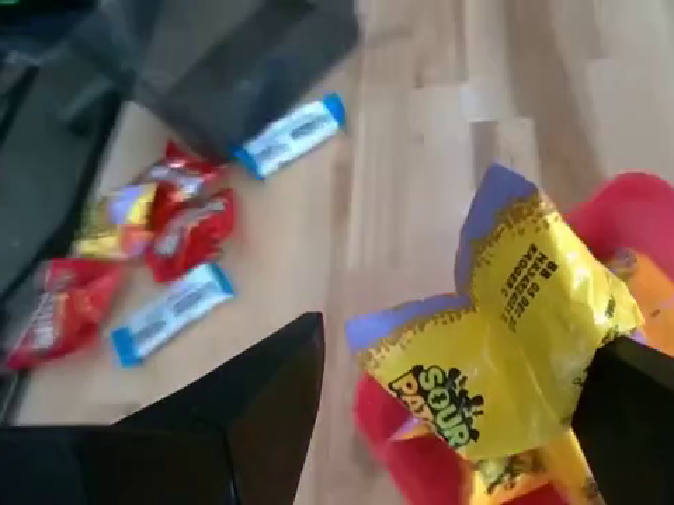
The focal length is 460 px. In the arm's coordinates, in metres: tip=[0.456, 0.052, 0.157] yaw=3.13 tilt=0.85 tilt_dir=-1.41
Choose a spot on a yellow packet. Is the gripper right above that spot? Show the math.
Yellow packet: at (479, 352)
Where the gripper would land: (442, 329)
Gap right in the image ≈ 0.008 m
Gap up in the image ≈ -0.009 m
Image right, in the arm's axes = (cos(yaw), sin(yaw)) = (cos(3.13), sin(3.13)) = (-1.000, 0.012)
Image up, in the arm's axes = (-sin(yaw), cos(yaw)) = (-0.012, -1.000)
Move = gap right × image right + gap up × image up = 0.008 × (-1.000, 0.012) + (-0.009) × (-0.012, -1.000) = (-0.008, 0.009) m
Goal = tip + move = (0.456, 0.052) + (-0.008, 0.009) = (0.448, 0.061) m
Distance to move = √((-0.008)² + 0.009²) = 0.012 m
Lined up (within 0.02 m)? 0.012 < 0.02, so yes
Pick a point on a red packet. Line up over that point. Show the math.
Red packet: at (198, 229)
Where the gripper would land: (442, 329)
Gap right in the image ≈ -0.180 m
Gap up in the image ≈ 0.125 m
Image right, in the arm's axes = (cos(yaw), sin(yaw)) = (cos(3.13), sin(3.13)) = (-1.000, 0.012)
Image up, in the arm's axes = (-sin(yaw), cos(yaw)) = (-0.012, -1.000)
Move = gap right × image right + gap up × image up = -0.180 × (-1.000, 0.012) + 0.125 × (-0.012, -1.000) = (0.178, -0.127) m
Goal = tip + move = (0.456, 0.052) + (0.178, -0.127) = (0.634, -0.075) m
Distance to move = √(0.178² + (-0.127)²) = 0.219 m
Lined up before the move (within 0.02 m)? 0.219 ≥ 0.02, so no
